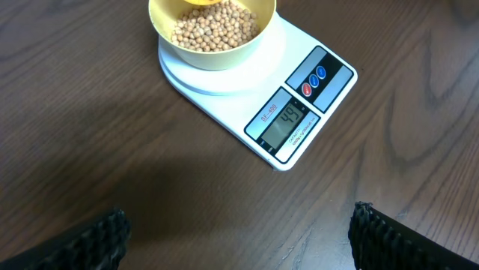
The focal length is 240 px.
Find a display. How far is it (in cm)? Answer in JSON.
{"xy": [278, 131], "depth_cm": 25.1}
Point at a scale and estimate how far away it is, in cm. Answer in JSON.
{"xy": [273, 97], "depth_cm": 26.0}
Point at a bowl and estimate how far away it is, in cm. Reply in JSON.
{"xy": [163, 16], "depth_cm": 24.1}
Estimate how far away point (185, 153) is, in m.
0.260
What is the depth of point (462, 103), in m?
0.284
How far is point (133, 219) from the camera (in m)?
0.236
